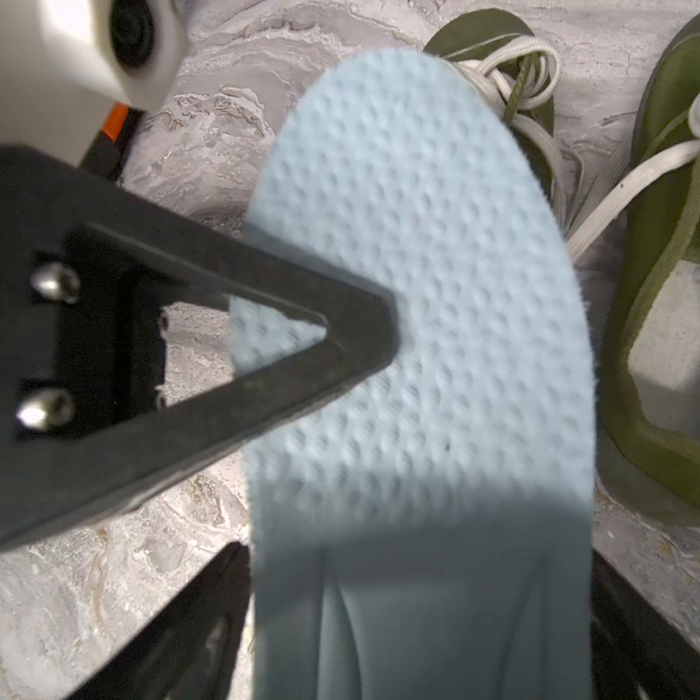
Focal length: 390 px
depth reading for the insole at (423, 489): 8 centimeters
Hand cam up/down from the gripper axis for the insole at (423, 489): Up
